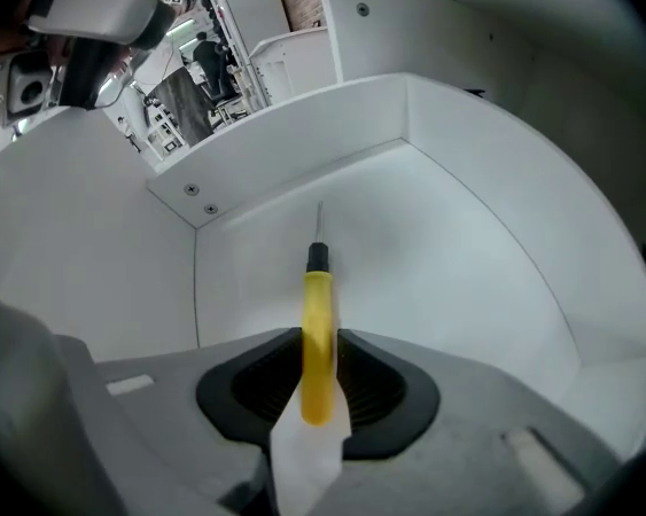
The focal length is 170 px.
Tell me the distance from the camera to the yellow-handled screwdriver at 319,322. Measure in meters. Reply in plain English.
From the lens, the yellow-handled screwdriver at 319,322 is about 0.111 metres away.
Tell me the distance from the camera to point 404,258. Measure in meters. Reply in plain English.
From the lens, point 404,258 is about 0.125 metres away.
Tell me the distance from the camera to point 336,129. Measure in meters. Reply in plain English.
From the lens, point 336,129 is about 0.150 metres away.
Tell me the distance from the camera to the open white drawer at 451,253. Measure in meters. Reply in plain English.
From the lens, the open white drawer at 451,253 is about 0.118 metres away.
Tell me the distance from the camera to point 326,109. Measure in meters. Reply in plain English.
From the lens, point 326,109 is about 0.132 metres away.
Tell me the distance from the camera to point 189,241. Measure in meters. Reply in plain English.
From the lens, point 189,241 is about 0.161 metres away.
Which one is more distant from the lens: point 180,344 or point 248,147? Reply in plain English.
Comparing point 248,147 and point 180,344, the more distant object is point 248,147.
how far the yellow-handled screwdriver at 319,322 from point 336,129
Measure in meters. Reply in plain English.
A string stretched from the yellow-handled screwdriver at 319,322 to point 336,129 would measure 0.180 metres.
